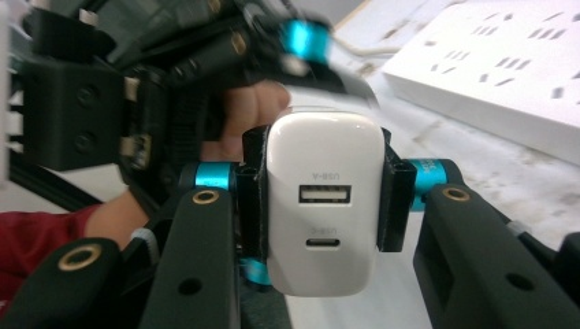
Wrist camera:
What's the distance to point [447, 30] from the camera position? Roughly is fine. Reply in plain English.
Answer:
The depth of point [447, 30] is 23 cm.
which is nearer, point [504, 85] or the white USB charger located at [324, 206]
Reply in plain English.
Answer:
Point [504, 85] and the white USB charger located at [324, 206] differ in depth, and the closer of them is the white USB charger located at [324, 206].
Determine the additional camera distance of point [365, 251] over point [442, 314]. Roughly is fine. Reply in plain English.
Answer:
The front-to-back separation from point [442, 314] back to point [365, 251] is 3 cm.
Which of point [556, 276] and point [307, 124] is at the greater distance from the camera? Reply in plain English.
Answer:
Between point [556, 276] and point [307, 124], the greater distance from the camera belongs to point [307, 124].
